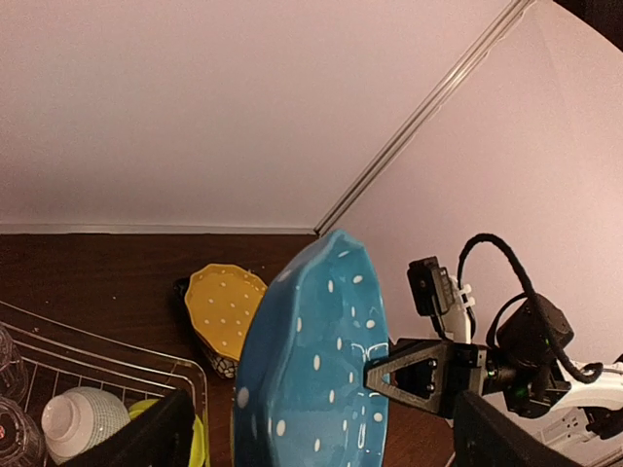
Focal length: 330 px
[request] Where along the depth axis is the surface at (473, 369), counting from the camera? In cm, please. Digits only.
[reply] 24
[request] Checking: how far is the surface at (173, 407) from my camera right now? In cm, please. Digits only.
[reply] 8
[request] The surface at (398, 242) vs the surface at (103, 435): how much deeper into the scene is the first? In cm, please. Digits only.
[reply] 65
[request] How far does the surface at (347, 74) lie from the point of view of this shot? In cm, please. Digits only.
[reply] 58
